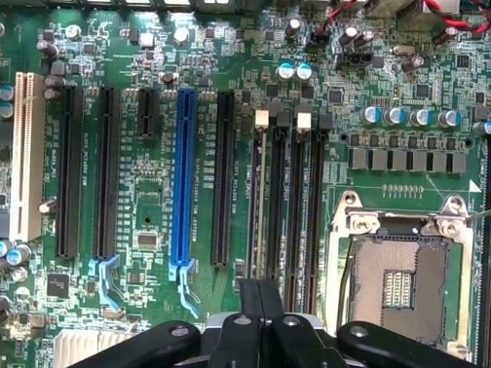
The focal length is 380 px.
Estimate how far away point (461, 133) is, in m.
0.202
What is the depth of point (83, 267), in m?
0.207
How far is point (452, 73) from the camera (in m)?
0.202
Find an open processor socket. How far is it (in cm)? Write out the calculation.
Position in the image: (400, 275)
Edge pixels: (327, 271), (472, 277)
Span in pixels = √((472 - 327)² + (277 - 271)²) = 145 px
True span ≈ 7.8 cm
Distance = focal length × true span / span in pixels = 380 × 7.8 / 145 = 20.4 cm
